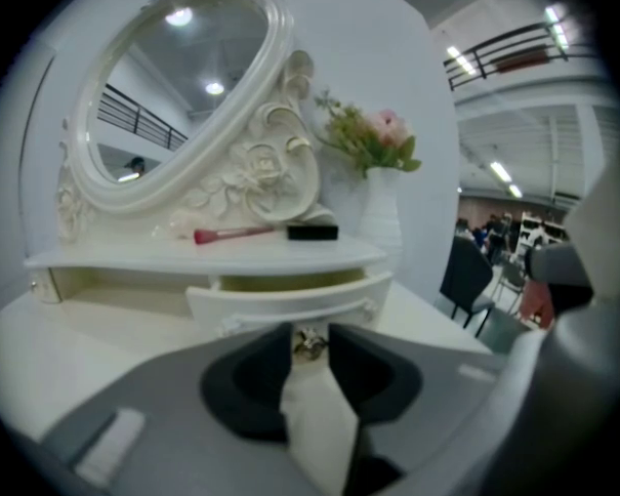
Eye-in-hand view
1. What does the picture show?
A gripper reaches toward a partly open drawer on an ornate white vanity with a mirror, a pink-handled brush, a small black box and a vase of flowers.
2. how far past the point at (398, 198) is the point at (428, 295), depth-wise
Roughly is fine.
6 inches.
3. What's the distance from my viewpoint to the open drawer at (286, 298)? Roughly is fine.
4 inches.
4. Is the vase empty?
No, it holds flowers.
5. what depth is the point at (389, 120) at
Roughly is fine.
9 inches.
